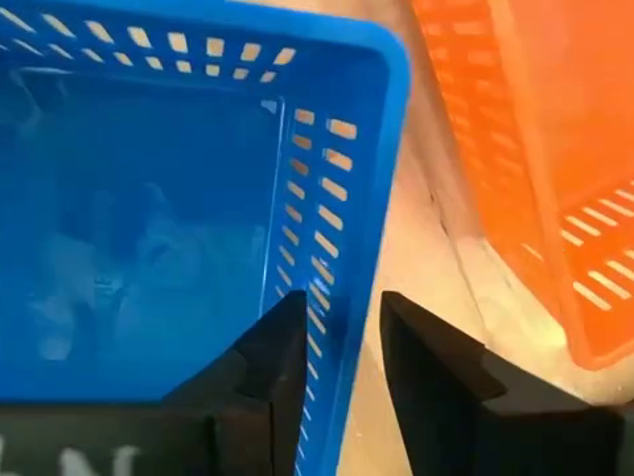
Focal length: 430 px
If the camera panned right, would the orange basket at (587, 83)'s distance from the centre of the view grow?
no
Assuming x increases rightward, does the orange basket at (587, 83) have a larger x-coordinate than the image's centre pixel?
yes
